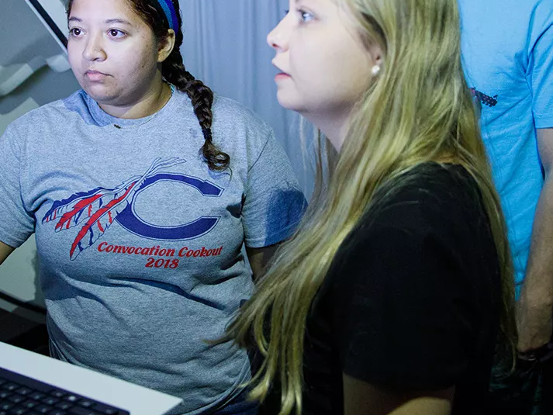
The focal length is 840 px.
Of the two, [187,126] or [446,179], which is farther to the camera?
[187,126]

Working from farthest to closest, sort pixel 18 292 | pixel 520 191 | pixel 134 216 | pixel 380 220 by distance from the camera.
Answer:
pixel 18 292, pixel 520 191, pixel 134 216, pixel 380 220

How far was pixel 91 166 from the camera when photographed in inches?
52.7

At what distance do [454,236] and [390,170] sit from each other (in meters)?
0.11

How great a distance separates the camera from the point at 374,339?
83 cm

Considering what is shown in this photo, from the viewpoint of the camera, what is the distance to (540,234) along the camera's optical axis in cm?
172

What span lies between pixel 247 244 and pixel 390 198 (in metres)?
0.61

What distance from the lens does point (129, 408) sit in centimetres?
86

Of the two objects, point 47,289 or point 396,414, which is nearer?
point 396,414

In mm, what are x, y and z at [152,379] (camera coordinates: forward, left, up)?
(1353, 201, -277)

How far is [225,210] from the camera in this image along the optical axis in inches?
53.3

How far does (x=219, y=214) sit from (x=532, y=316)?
71 centimetres

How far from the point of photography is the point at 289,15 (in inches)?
38.1

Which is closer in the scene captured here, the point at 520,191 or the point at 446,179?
the point at 446,179

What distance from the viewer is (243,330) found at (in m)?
1.05

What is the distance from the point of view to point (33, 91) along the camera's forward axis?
1.97 m

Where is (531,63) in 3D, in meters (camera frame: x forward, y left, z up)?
(1.69, -0.49, 0.28)

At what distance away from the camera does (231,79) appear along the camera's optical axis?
265 cm

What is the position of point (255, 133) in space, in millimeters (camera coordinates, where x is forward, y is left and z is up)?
(1423, 37, 127)

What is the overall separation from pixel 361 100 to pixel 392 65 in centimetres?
6

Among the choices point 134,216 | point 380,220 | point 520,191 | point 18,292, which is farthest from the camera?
point 18,292

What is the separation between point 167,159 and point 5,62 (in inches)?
31.7

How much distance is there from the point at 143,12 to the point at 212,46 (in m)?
1.24
